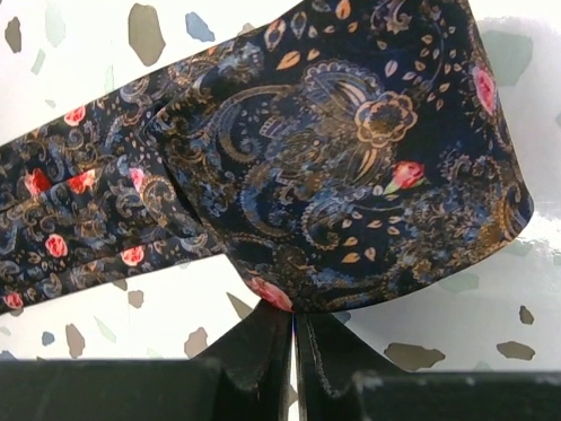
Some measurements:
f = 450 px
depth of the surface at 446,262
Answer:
About 8.4 centimeters.
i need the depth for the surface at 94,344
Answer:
20.8 centimeters or so.
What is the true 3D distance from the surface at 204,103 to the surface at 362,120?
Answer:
Straight line: 3.0 centimeters.
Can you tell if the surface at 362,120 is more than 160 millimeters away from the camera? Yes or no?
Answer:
no
